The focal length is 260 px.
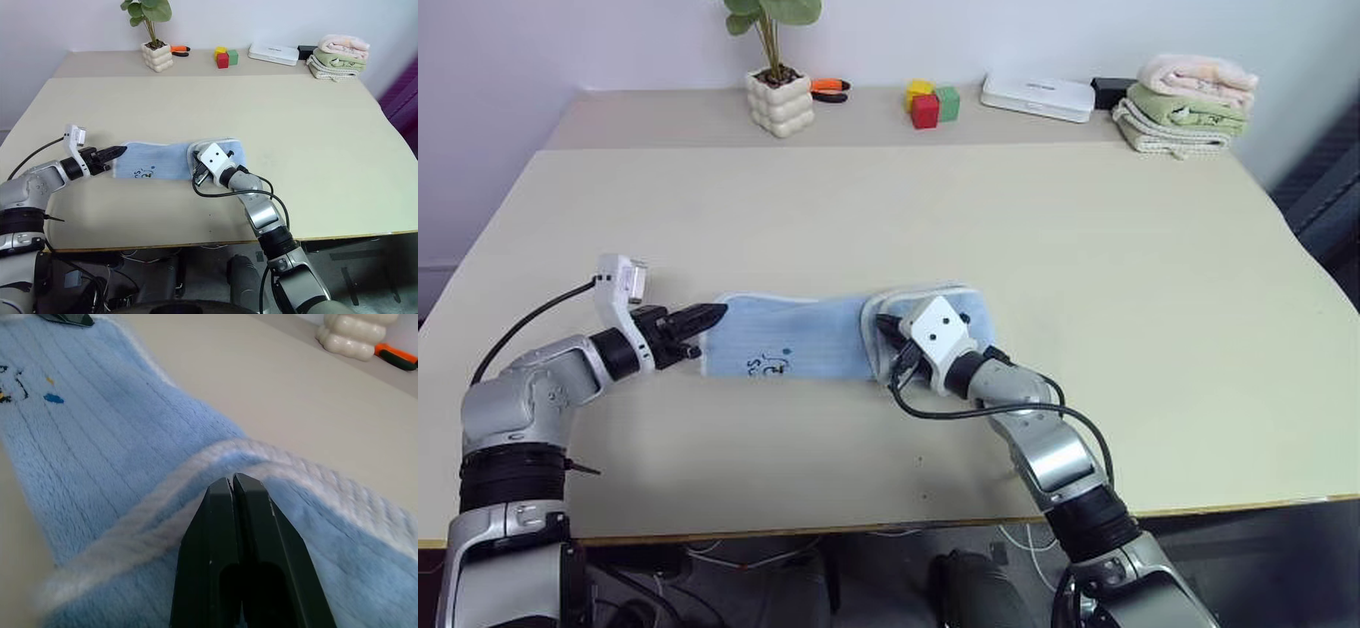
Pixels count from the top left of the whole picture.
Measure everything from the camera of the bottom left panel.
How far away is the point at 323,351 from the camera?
409 mm

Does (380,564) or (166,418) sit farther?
(166,418)

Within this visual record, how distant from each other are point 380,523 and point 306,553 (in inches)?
2.11

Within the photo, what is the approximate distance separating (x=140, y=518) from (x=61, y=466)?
0.045 meters

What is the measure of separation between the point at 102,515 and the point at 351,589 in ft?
0.295

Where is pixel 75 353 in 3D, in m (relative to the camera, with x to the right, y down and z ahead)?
(-0.094, -0.084, 0.183)

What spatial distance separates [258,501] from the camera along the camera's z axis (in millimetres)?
73

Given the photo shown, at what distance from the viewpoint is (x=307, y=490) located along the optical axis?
105mm

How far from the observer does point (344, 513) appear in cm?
10.0

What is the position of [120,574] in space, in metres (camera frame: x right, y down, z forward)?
(-0.025, 0.030, 0.075)

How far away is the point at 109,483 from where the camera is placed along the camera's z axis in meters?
0.107

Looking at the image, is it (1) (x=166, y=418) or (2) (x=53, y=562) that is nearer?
(2) (x=53, y=562)

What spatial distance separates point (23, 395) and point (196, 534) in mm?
134

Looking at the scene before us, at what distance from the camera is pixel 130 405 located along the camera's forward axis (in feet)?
0.483

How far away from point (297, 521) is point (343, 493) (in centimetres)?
2.7

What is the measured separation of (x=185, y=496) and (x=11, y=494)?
2.72 inches

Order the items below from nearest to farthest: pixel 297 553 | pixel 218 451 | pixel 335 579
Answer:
1. pixel 297 553
2. pixel 335 579
3. pixel 218 451

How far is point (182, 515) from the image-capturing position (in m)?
0.094

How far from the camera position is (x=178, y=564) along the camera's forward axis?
63 mm

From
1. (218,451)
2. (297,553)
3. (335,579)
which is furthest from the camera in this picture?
(218,451)

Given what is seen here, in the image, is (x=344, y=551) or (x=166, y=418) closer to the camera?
(x=344, y=551)

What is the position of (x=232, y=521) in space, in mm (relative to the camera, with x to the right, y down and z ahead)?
(7, 13, 67)

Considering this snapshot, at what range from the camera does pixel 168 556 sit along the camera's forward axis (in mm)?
81
